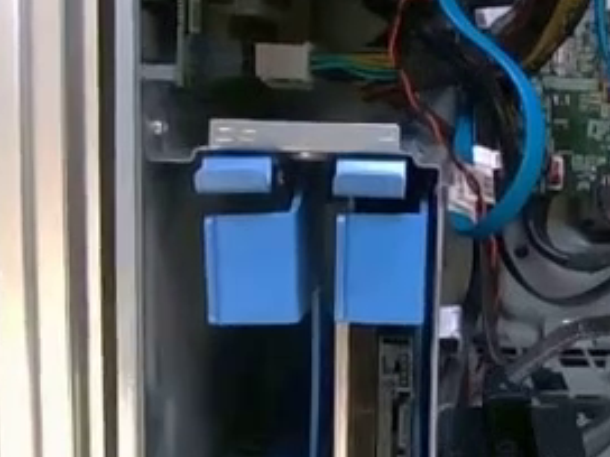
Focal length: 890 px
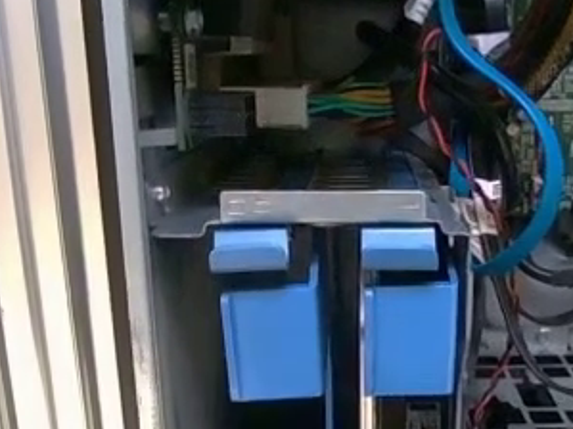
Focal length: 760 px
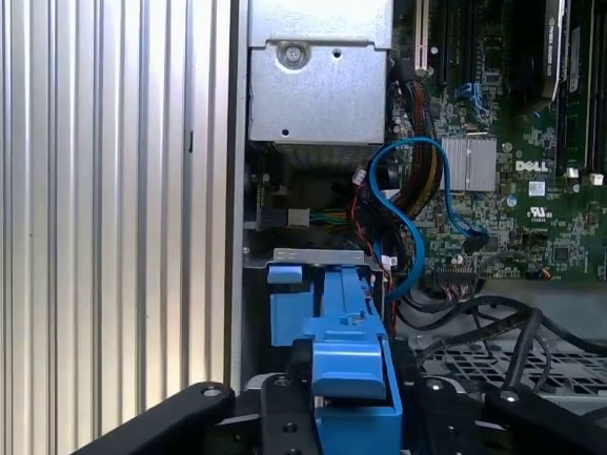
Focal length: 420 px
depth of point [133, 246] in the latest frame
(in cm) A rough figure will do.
37 centimetres
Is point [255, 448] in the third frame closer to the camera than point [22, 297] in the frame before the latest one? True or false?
True
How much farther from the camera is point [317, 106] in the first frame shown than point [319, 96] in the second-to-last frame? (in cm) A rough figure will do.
6 centimetres
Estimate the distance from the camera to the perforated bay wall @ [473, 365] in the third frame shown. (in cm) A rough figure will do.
31 centimetres
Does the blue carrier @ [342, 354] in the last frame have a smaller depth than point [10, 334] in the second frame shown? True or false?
True
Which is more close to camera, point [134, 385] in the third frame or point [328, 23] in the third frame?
Point [328, 23] in the third frame
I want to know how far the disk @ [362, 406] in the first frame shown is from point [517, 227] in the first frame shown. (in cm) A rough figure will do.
14 centimetres
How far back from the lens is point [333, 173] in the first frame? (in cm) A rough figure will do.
22 centimetres
